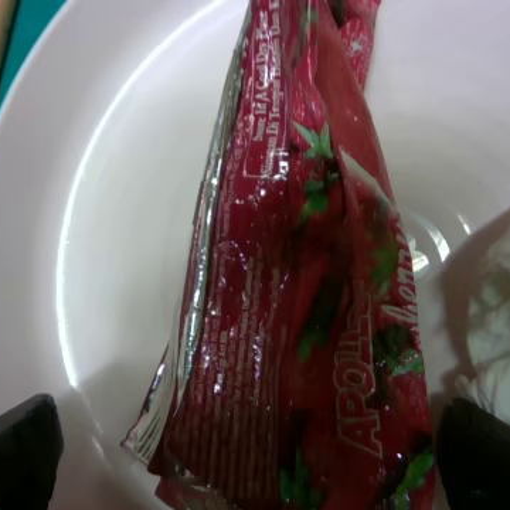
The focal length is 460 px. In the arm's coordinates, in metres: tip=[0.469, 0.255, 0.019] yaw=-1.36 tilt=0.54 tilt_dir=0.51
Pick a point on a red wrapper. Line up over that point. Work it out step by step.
Red wrapper: at (284, 424)
Where the gripper would land: (245, 422)
Offset right in the image ~ 0.009 m
Offset up in the image ~ 0.003 m
Image right, in the arm's axes = (cos(yaw), sin(yaw)) = (cos(-1.36), sin(-1.36)) = (0.209, -0.978)
Image up, in the arm's axes = (-sin(yaw), cos(yaw)) = (0.978, 0.209)
Move = offset right * image right + offset up * image up = 0.009 * (0.209, -0.978) + 0.003 * (0.978, 0.209) = (0.005, -0.008) m
New position = tip + move = (0.469, 0.255) + (0.005, -0.008) = (0.474, 0.247) m
Distance to move = sqrt(0.005**2 + (-0.008)**2) = 0.009 m
Already lined up (within 0.02 m)? 0.009 < 0.02, so yes
